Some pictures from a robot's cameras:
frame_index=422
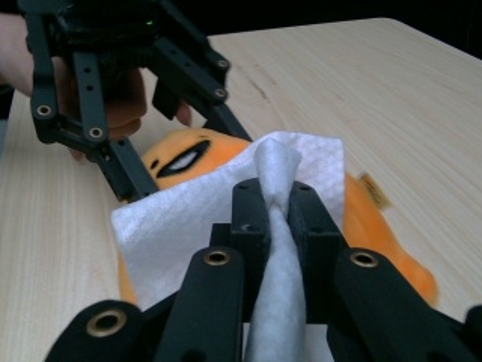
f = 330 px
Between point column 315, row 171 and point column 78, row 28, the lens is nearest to point column 315, row 171.
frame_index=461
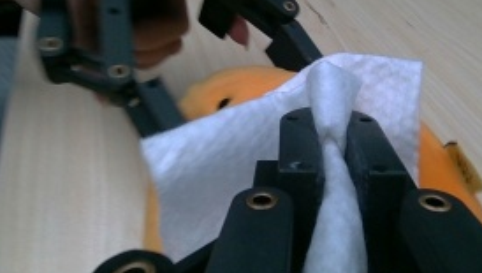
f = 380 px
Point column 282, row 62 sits 16.8 cm from the camera.
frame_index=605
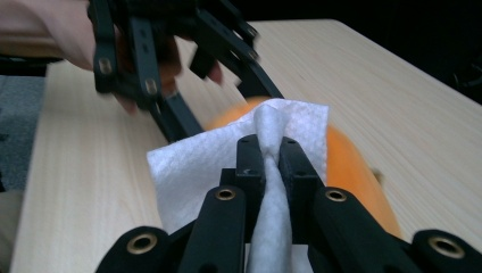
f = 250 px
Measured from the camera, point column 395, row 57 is 49.3 cm away.
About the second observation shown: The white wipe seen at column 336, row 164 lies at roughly 8.3 cm from the camera.
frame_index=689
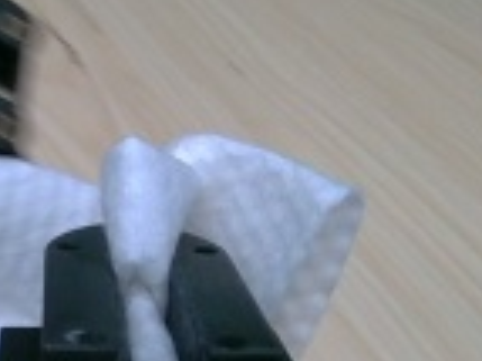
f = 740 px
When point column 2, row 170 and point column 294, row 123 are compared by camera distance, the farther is point column 294, row 123.
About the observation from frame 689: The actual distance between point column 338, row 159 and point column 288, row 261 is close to 24.3 cm.
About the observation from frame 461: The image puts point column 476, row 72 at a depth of 29.9 cm.
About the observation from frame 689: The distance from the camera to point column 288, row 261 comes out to 13.0 cm.
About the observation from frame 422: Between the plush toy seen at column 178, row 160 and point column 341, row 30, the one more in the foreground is the plush toy seen at column 178, row 160.
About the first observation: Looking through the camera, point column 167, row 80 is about 18.5 cm away.
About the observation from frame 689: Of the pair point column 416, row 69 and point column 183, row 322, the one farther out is point column 416, row 69.
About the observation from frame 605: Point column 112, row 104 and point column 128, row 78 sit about 19.4 cm from each other.
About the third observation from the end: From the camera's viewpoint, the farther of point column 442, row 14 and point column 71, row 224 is point column 442, row 14.
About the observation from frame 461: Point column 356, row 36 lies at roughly 33.9 cm from the camera.
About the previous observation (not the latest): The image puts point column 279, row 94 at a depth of 15.8 cm.
